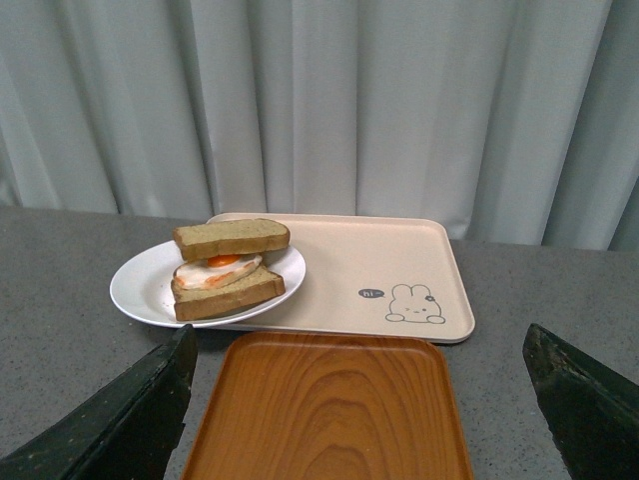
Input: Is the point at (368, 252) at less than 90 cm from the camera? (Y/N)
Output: Y.
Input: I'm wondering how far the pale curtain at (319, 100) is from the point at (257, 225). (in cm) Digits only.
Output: 19.3
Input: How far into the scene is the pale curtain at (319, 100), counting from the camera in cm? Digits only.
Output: 54.4
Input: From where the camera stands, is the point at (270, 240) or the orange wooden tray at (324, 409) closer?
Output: orange wooden tray at (324, 409)
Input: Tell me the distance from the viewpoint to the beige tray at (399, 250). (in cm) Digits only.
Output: 58.3
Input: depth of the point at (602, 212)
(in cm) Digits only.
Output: 57.5
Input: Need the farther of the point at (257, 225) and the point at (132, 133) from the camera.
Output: point at (132, 133)
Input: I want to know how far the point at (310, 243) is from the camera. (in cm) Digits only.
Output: 60.2
